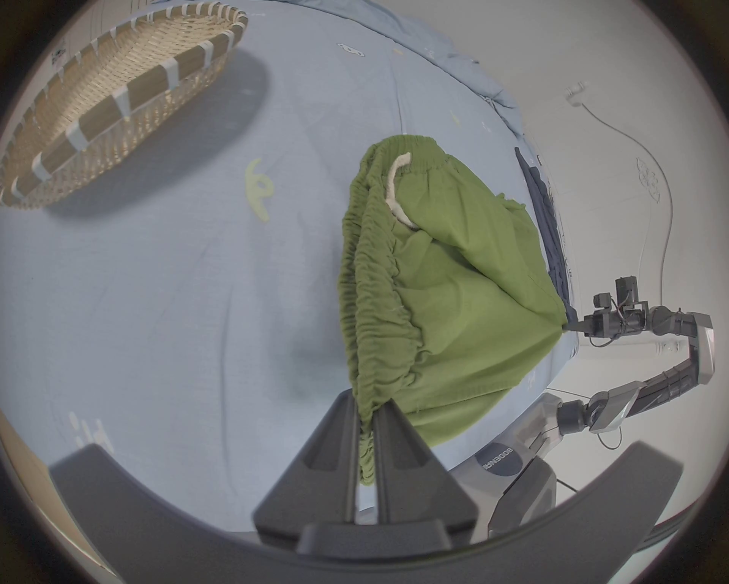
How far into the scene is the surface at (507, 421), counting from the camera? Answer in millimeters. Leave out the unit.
249
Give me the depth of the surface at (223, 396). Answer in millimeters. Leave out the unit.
99
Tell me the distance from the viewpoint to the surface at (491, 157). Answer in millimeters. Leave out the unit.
346
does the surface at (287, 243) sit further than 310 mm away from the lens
no
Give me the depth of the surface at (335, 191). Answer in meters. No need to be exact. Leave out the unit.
0.15
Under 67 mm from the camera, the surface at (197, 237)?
no
